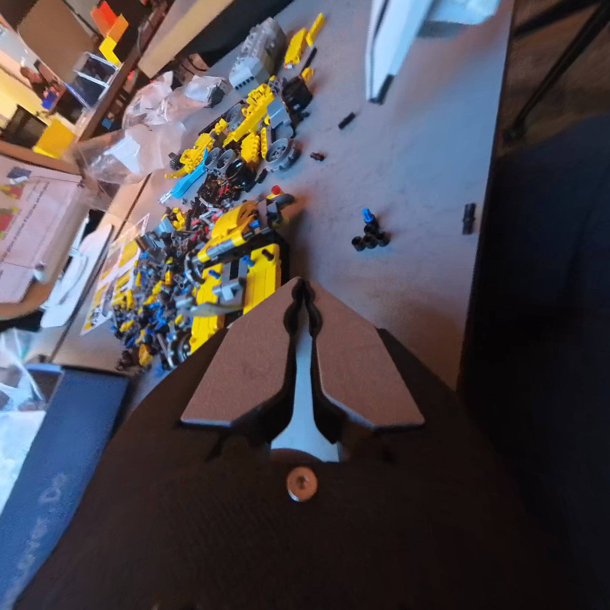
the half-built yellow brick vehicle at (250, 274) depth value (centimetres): 18.1
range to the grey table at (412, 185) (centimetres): 17.4
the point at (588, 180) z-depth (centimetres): 20.9
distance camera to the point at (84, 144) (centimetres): 39.7
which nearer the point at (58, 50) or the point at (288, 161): point at (288, 161)
